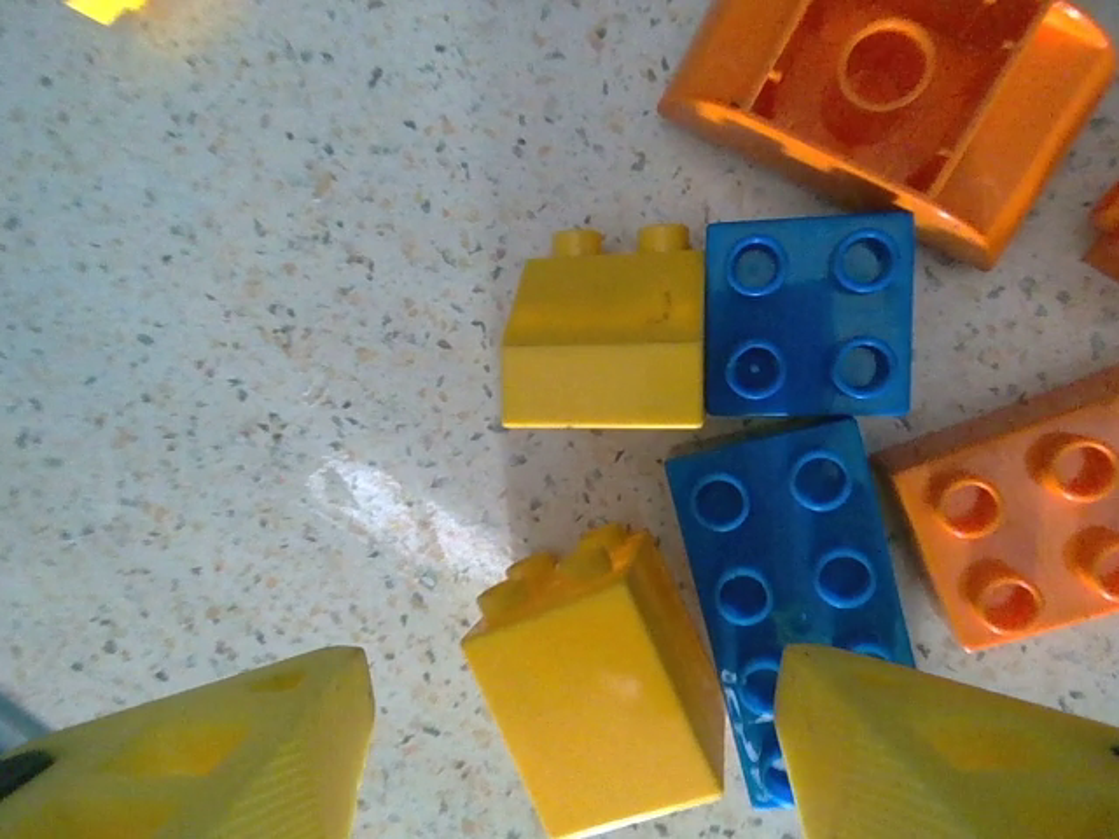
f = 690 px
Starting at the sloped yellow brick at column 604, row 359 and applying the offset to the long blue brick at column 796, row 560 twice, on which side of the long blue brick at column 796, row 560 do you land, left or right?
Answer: right
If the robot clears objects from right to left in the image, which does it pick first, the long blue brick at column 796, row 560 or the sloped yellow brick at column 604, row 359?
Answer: the long blue brick
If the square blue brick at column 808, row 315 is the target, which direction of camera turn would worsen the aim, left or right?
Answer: left
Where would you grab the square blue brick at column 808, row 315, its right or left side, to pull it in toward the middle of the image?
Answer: left
